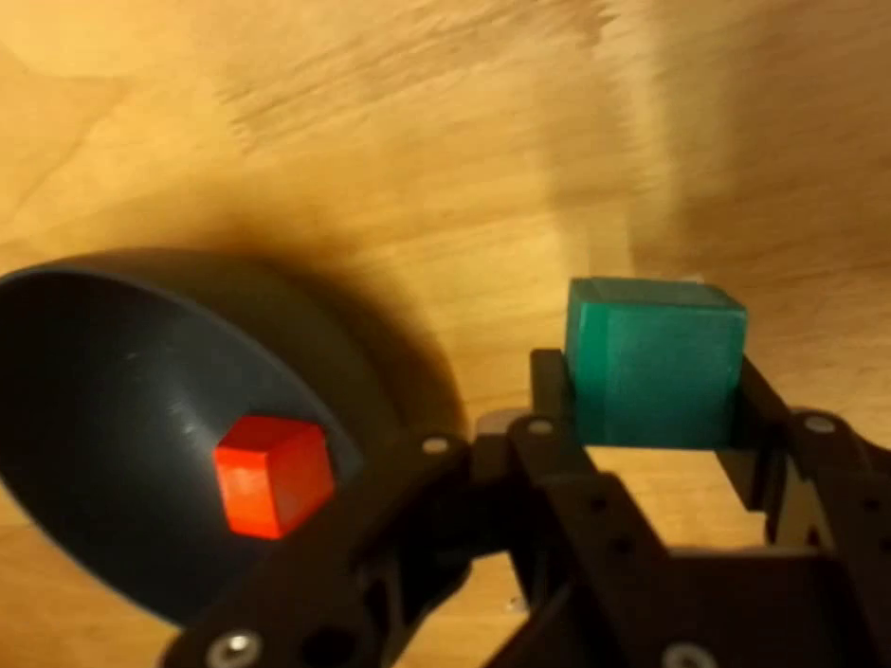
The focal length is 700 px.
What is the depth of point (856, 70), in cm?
17.8
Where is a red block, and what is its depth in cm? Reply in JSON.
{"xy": [273, 477], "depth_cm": 27.5}
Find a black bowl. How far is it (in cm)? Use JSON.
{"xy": [99, 408], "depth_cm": 29.0}
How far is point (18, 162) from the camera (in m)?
0.27
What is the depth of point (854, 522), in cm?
9.4
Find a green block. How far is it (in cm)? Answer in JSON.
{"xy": [660, 370], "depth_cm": 14.7}
